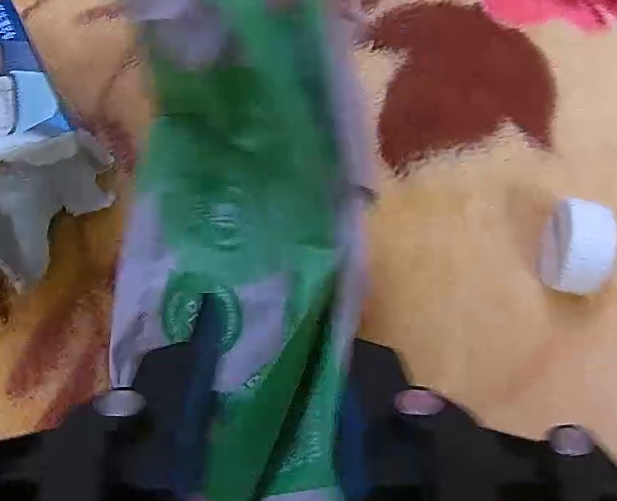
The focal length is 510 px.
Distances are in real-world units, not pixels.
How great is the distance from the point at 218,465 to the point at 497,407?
0.296ft

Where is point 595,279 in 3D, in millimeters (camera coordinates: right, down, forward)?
(94, 12, 148)

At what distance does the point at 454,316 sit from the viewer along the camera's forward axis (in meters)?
0.161

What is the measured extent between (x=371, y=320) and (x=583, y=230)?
0.243ft

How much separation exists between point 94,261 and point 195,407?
0.319ft

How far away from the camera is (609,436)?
0.128 metres

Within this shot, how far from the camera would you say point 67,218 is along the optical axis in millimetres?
167

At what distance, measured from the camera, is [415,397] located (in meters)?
0.085

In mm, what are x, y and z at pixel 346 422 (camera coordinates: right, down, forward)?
(7, 30, 86)

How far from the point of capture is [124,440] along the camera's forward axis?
74 mm

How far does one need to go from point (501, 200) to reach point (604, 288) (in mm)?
51

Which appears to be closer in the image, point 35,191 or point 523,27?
point 35,191

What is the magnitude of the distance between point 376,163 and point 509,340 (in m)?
0.079

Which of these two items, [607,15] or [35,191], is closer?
[35,191]

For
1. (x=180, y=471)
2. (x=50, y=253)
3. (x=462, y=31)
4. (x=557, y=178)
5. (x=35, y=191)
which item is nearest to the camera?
(x=180, y=471)

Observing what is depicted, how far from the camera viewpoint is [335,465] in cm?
8.4

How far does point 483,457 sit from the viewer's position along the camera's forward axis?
70mm

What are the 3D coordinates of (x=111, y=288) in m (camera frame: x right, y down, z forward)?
(-0.065, 0.014, 0.161)

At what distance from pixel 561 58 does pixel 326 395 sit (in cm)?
20.3

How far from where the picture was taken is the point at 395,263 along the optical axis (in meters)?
0.169

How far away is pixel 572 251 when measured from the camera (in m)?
0.146

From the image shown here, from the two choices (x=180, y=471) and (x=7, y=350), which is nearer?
(x=180, y=471)

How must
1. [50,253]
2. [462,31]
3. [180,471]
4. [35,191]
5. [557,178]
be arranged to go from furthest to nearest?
[462,31]
[557,178]
[50,253]
[35,191]
[180,471]
